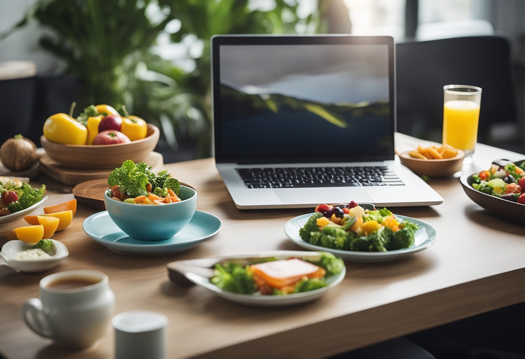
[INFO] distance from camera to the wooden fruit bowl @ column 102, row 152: 152 cm
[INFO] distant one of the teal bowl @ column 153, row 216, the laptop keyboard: the laptop keyboard
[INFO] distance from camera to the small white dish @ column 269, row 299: 108 cm
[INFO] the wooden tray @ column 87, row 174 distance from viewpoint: 151 cm
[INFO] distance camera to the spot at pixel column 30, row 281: 117 cm
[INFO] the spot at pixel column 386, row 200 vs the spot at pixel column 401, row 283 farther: the spot at pixel column 386, row 200
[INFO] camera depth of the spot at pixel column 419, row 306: 114 cm
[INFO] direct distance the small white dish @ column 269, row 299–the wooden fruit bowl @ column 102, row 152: 55 cm
